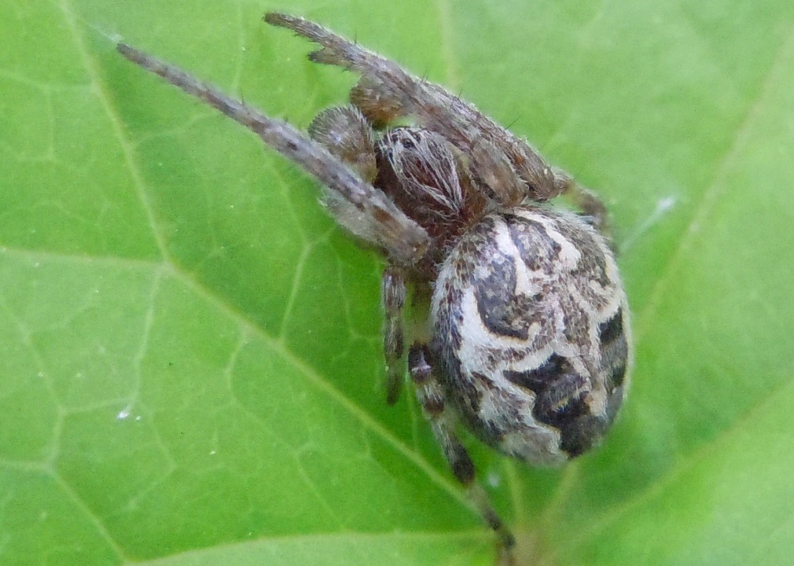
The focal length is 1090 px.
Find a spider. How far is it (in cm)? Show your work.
Position in the image: (463, 262)
Opposite edges: (272, 12), (593, 440)
Apparent span = √((593 - 272)² + (440 - 12)²) = 535 px
Physical span ≈ 1.4 cm
Depth = focal length × physical span / apparent span = 1090 × 1.4 / 535 = 2.9 cm
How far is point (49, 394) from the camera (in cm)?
2.6
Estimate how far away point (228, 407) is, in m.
0.027
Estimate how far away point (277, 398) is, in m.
0.028
